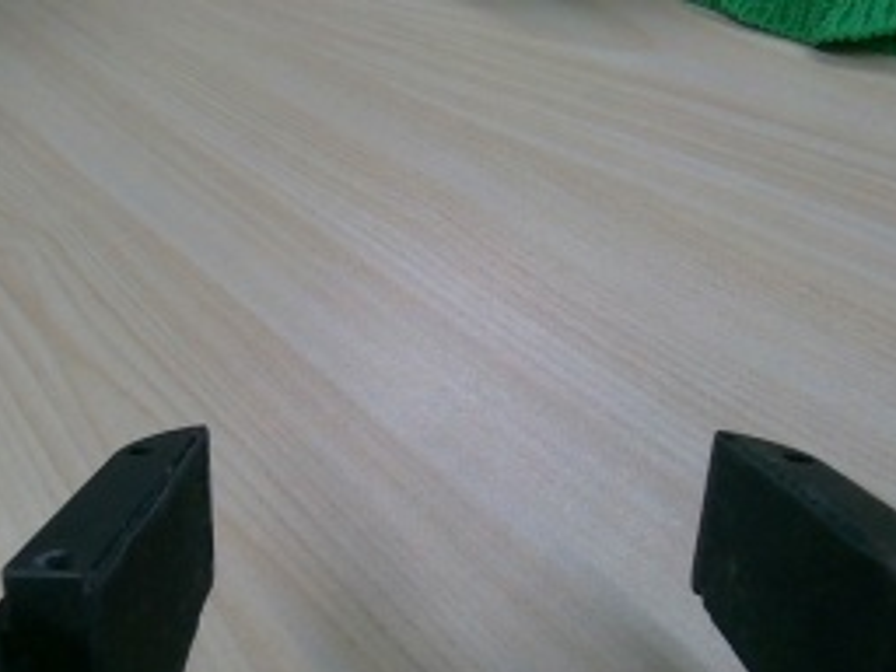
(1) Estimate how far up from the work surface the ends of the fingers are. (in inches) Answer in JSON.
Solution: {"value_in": 1.1}
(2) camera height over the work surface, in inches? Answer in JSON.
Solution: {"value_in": 4.8}
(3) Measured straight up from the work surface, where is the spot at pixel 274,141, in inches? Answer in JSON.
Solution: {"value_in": 0.0}
